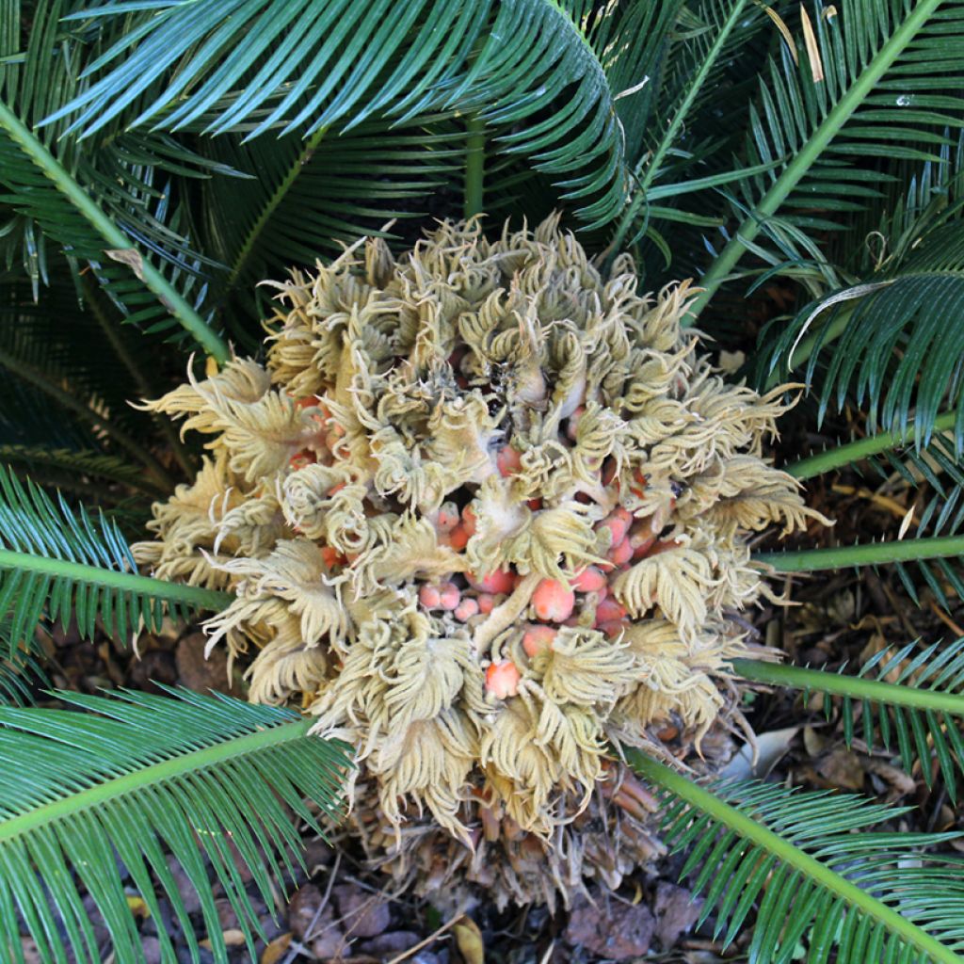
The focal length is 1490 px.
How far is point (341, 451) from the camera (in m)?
0.809
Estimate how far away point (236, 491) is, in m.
0.850
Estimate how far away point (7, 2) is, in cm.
78.6
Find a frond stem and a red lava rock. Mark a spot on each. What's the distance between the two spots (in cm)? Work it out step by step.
Frond stem: pixel (862, 449), depth ≈ 86.9 cm
Red lava rock: pixel (674, 913), depth ≈ 93.6 cm
Gap in the image plane ≈ 30.7 cm
Depth gap = 93.6 - 86.9 = 6.7 cm
Distance = sqrt(gap in the image plane^2 + depth gap^2) = sqrt(30.7^2 + 6.7^2) = 31.4 cm
